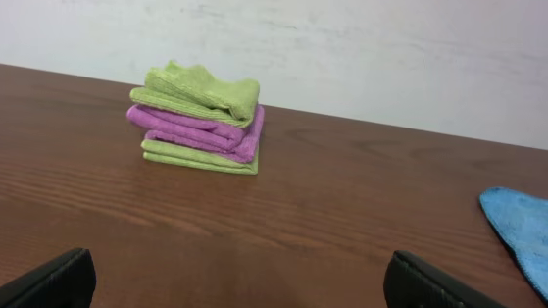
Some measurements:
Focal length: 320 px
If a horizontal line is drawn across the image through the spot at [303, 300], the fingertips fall above it.
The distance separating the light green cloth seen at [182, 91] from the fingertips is 320 mm.
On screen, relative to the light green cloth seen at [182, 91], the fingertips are lower.
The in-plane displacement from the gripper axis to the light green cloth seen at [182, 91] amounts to 66 mm to the left and 32 mm down.
